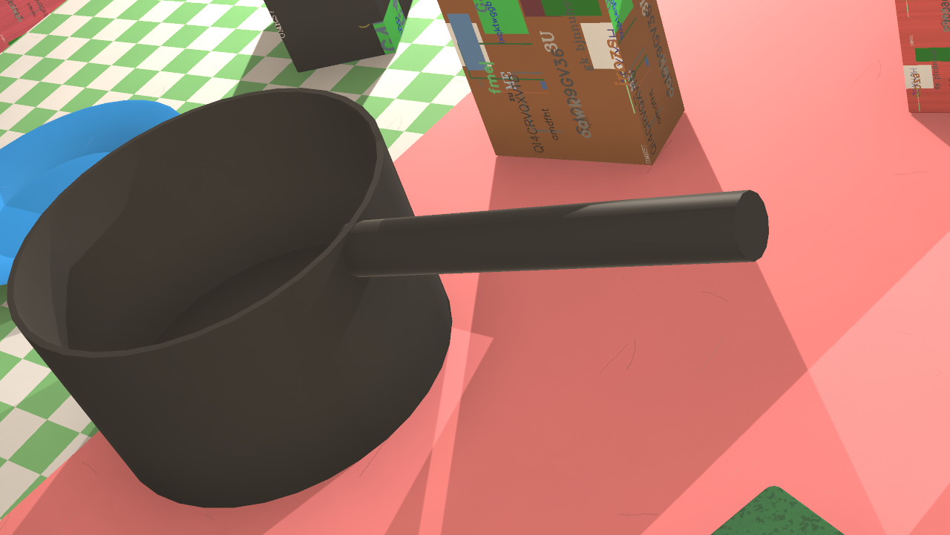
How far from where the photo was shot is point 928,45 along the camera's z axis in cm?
56.5

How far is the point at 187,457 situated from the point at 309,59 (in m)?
0.347

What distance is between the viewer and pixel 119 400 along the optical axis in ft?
1.652

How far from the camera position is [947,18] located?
1.812 feet

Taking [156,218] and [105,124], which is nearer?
[156,218]

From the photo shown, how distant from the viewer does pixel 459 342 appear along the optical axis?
574 mm

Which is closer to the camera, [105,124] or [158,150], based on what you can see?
[158,150]

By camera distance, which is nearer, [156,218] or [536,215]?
[536,215]

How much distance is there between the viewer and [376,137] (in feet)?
1.771

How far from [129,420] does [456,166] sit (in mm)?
237

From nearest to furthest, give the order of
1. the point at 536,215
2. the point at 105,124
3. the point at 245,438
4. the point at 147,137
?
the point at 536,215
the point at 245,438
the point at 147,137
the point at 105,124

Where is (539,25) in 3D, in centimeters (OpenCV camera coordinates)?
(3.0, -11.1, 59.6)

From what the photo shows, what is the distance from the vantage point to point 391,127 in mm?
728

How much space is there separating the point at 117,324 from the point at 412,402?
162 millimetres

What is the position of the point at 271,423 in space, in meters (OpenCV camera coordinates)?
(-0.080, 0.061, 0.510)

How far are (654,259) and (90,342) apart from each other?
300 millimetres

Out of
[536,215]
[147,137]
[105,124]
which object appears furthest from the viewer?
[105,124]

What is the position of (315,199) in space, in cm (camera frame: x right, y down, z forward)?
(-7.8, -3.3, 63.6)

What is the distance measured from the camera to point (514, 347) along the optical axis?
56.0 centimetres

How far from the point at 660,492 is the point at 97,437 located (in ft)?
0.903

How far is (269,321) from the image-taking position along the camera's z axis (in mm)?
483

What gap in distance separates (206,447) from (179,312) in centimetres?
14.9

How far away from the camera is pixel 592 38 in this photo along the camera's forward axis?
23.07 inches
